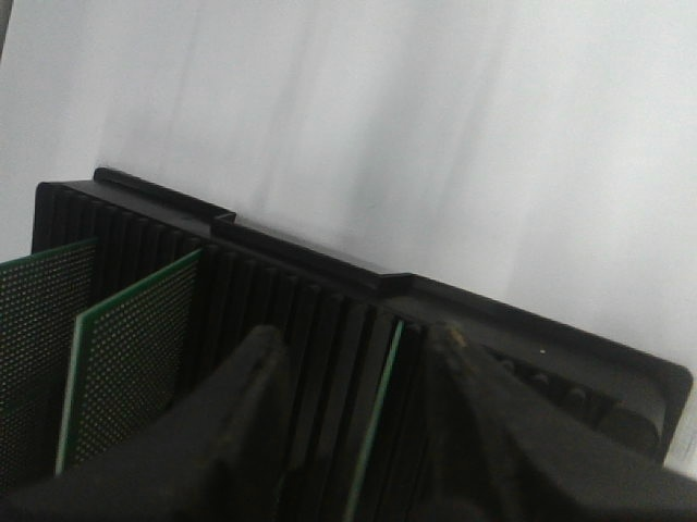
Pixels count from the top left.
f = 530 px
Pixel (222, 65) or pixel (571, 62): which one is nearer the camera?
pixel (571, 62)
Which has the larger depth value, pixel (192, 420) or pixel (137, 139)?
pixel (137, 139)
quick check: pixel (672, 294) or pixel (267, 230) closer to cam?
pixel (672, 294)
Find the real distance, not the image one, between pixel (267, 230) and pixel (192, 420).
0.155 m
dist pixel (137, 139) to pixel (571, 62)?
0.203 m
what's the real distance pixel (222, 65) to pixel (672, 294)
0.202 m
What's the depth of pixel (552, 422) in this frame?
0.080 m
